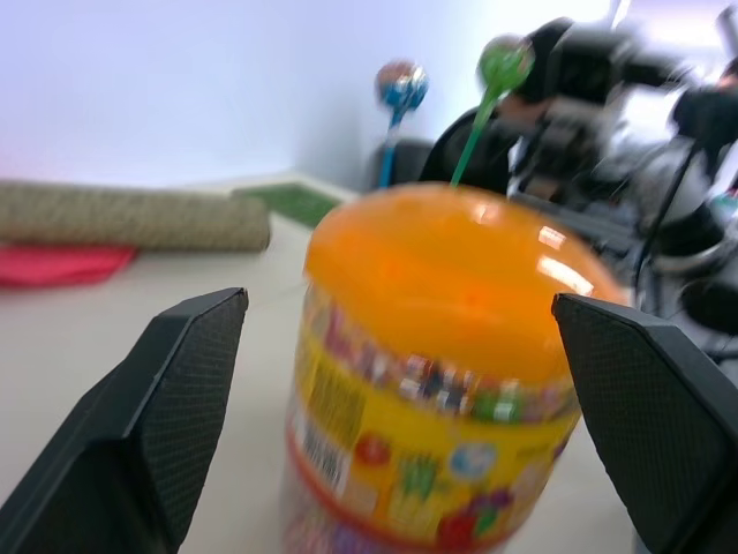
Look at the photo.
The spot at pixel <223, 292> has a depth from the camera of 9.7 centimeters.
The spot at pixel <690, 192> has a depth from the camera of 34.6 centimeters.
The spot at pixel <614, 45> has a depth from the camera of 27.8 centimeters.
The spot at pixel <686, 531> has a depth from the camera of 6.1 centimeters.
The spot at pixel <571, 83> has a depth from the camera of 30.1 centimeters.
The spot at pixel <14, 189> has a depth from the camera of 42.9 centimeters.
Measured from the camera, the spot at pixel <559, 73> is 30.2 centimeters away.
